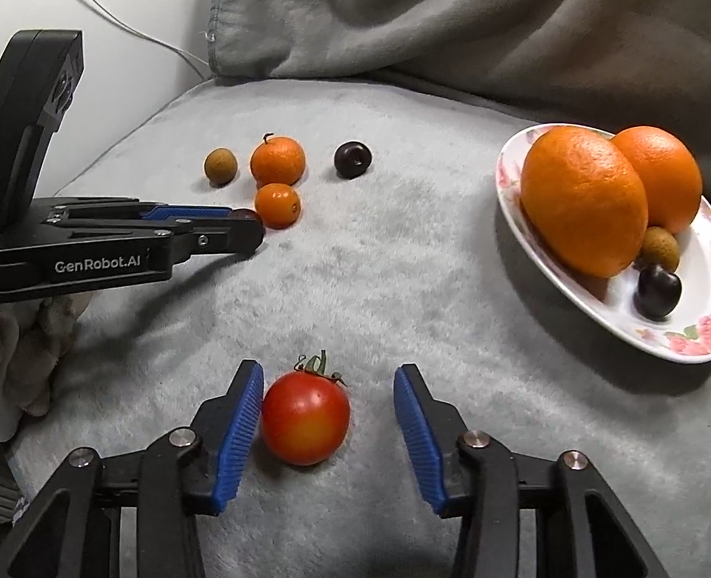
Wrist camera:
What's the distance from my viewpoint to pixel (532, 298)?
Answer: 153 mm
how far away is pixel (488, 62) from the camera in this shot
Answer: 239 mm
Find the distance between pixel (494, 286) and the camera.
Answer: 160 mm
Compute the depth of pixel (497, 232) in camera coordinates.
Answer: 180 mm
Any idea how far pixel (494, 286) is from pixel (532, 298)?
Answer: 20 mm
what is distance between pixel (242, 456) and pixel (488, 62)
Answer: 320 mm
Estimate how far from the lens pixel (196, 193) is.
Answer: 232 mm
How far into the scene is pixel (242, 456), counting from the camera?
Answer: 85 mm
